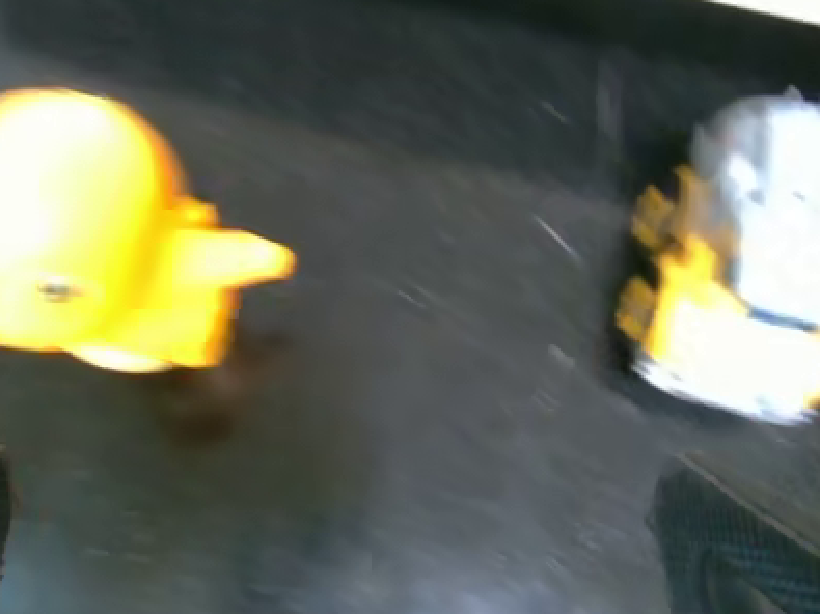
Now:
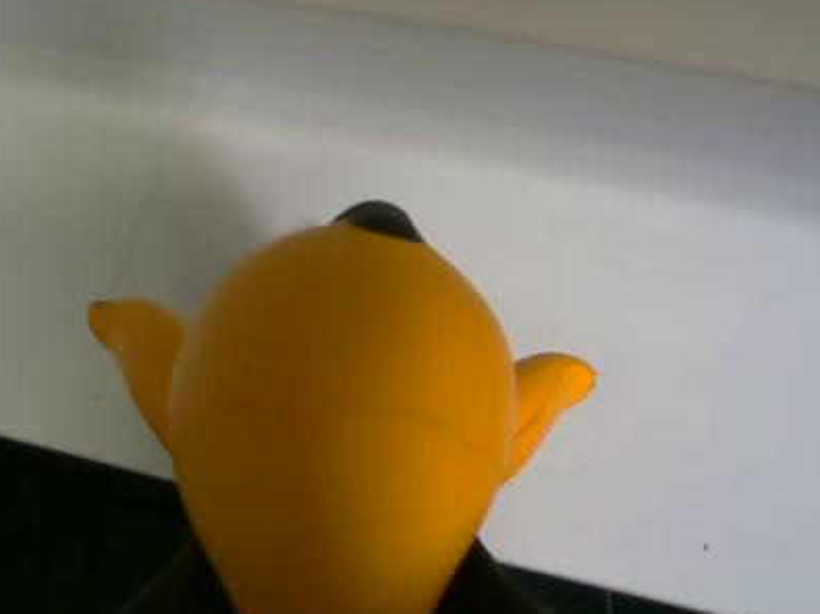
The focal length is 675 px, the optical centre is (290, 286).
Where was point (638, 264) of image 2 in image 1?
out of view
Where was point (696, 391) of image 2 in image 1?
out of view
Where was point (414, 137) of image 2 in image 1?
out of view
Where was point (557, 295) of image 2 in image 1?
out of view
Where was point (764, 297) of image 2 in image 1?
out of view
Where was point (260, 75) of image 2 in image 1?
out of view
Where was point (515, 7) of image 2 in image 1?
out of view
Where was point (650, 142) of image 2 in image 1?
out of view
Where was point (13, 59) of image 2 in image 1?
out of view
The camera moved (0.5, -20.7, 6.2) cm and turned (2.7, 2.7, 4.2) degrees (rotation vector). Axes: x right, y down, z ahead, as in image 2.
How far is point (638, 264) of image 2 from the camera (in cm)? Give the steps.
Same point in image 1: out of view, so can't triangulate
Depth ≈ 22.8 cm
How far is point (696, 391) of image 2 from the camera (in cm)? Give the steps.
Same point in image 1: out of view, so can't triangulate
Depth ≈ 20.9 cm
